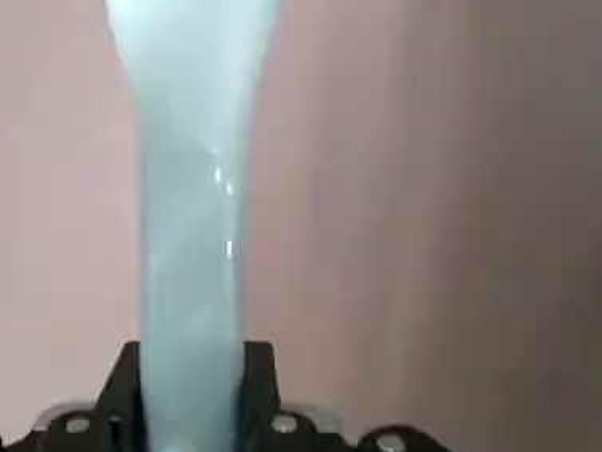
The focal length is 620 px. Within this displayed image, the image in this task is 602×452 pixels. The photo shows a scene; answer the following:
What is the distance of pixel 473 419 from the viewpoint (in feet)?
1.38

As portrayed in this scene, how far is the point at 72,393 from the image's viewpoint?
0.45 metres

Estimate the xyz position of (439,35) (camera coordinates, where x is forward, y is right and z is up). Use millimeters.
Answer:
(324, 72, 99)

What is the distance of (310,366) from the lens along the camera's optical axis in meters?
0.42

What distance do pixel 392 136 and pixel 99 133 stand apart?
0.17 m

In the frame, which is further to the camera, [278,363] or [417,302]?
[278,363]

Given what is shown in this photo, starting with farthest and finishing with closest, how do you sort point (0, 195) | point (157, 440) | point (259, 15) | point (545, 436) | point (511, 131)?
point (545, 436) → point (0, 195) → point (511, 131) → point (157, 440) → point (259, 15)

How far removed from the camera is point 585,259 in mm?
369

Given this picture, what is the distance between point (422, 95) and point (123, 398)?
26.0 cm

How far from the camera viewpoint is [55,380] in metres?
0.44

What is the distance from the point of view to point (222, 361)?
0.455 feet

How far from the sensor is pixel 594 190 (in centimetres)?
35.2

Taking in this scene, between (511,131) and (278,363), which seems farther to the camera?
(278,363)

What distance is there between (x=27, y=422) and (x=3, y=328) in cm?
8.4

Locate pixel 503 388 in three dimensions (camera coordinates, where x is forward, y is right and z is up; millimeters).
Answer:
(410, 125, -100)

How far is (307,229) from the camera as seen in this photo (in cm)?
37.6

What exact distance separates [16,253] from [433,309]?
0.893 ft

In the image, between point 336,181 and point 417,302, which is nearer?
point 336,181

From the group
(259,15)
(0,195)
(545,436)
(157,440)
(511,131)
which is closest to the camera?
(259,15)

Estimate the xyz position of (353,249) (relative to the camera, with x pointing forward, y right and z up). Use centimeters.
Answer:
(37.9, 3.1, -1.4)

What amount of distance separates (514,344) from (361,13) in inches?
8.60

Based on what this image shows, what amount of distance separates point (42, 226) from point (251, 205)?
0.14 metres

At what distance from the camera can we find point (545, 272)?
37.4cm
